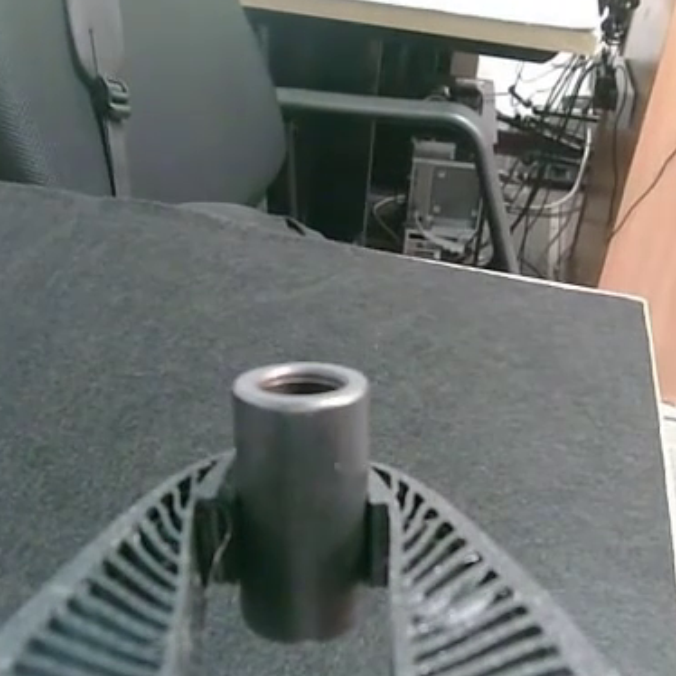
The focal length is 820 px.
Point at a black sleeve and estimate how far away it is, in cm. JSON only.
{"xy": [299, 449], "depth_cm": 11.1}
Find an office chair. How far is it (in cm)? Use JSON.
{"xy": [197, 67], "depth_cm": 66.7}
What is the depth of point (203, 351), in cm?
33.4
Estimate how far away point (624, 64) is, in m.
1.190
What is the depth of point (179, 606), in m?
0.096
